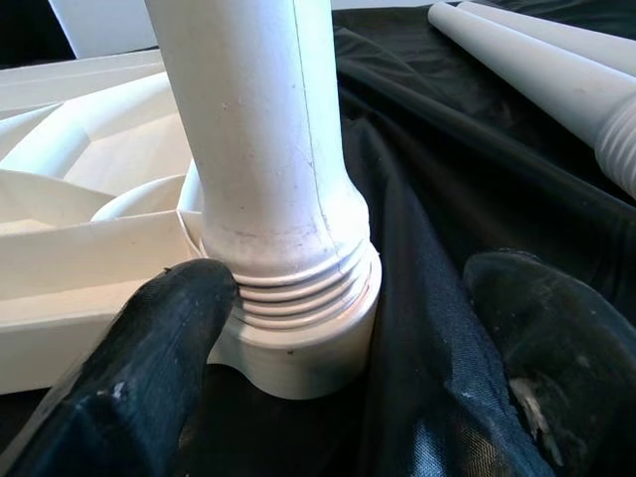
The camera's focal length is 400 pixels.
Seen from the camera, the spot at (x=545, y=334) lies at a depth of 2.8 in.
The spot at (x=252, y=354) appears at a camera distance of 4.2 in.
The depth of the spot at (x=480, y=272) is 3.6 in.
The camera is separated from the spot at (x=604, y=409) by 2.4 in.
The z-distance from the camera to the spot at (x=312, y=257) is 3.7 in.
